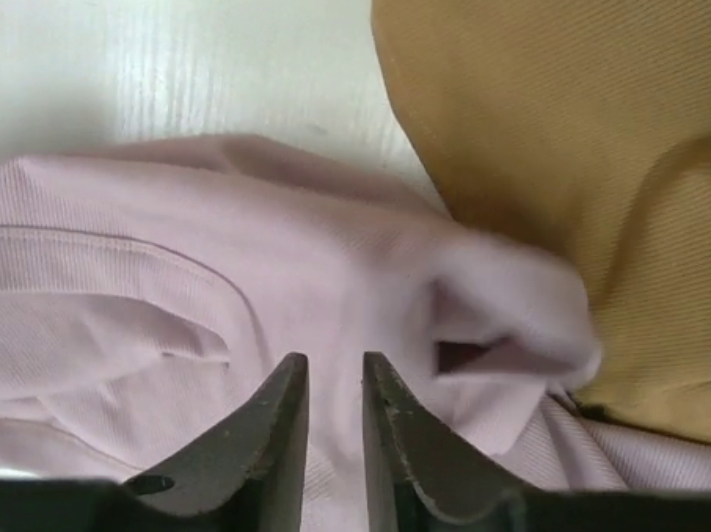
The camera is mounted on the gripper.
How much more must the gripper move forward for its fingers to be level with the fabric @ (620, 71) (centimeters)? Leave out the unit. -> 6.0
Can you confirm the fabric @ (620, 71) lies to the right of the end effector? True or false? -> true
